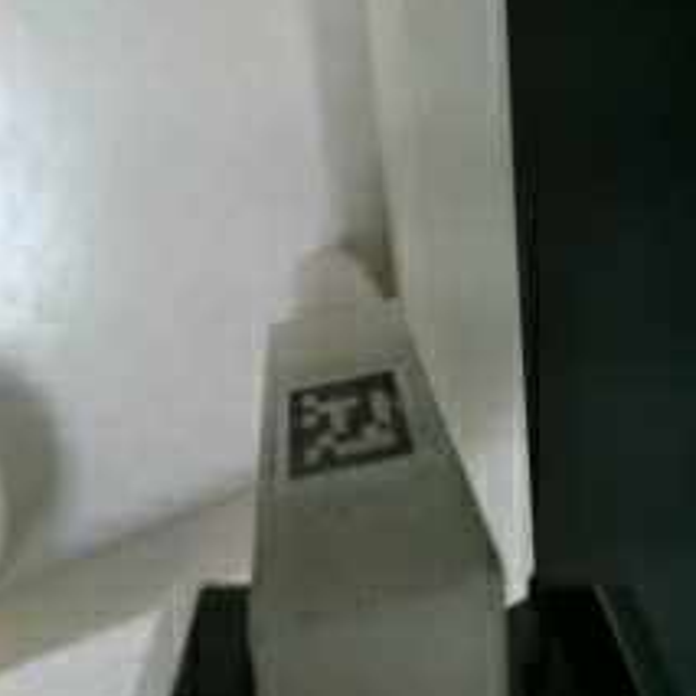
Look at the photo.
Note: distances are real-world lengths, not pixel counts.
The spot at pixel (204,446) lies at a distance from the spot at pixel (125,442) of about 22 mm.
The distance from the spot at pixel (129,586) to the spot at pixel (655,413) is 161 mm.
As the crow flies, the spot at pixel (658,207) to the spot at pixel (308,204) is 102 mm.
The camera sees the spot at pixel (129,586) at a depth of 145 mm.
